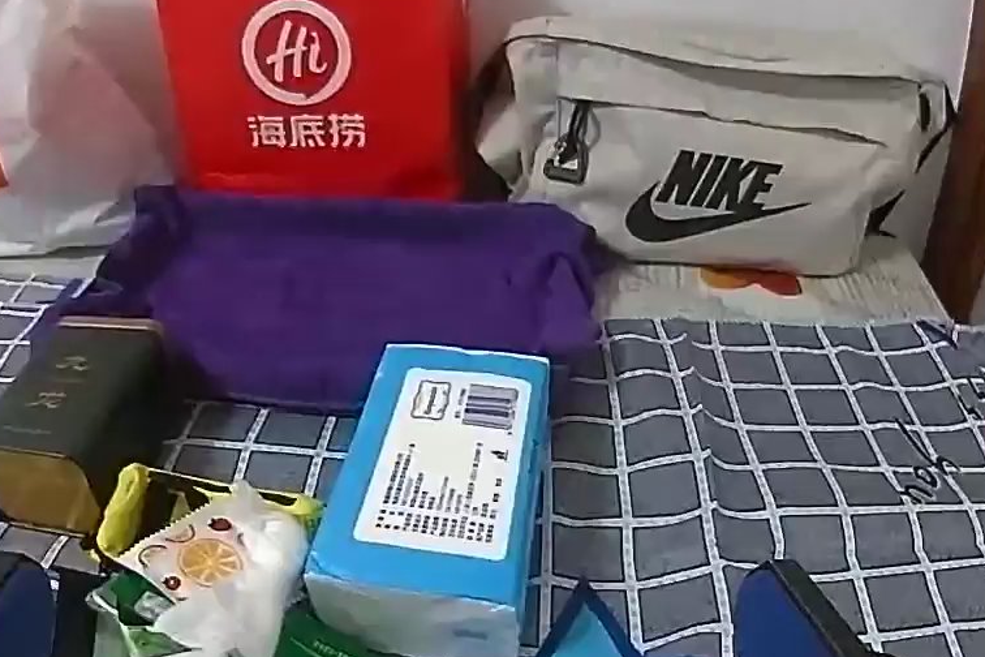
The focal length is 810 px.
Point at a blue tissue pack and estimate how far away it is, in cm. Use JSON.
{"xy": [426, 546], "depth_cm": 32.2}
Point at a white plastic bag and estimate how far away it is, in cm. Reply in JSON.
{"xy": [28, 151], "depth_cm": 56.7}
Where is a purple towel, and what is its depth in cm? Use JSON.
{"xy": [282, 299], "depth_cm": 57.3}
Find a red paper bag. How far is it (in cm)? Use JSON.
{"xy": [310, 17], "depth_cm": 55.7}
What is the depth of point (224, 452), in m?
0.451
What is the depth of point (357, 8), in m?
0.548
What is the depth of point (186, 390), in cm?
48.1
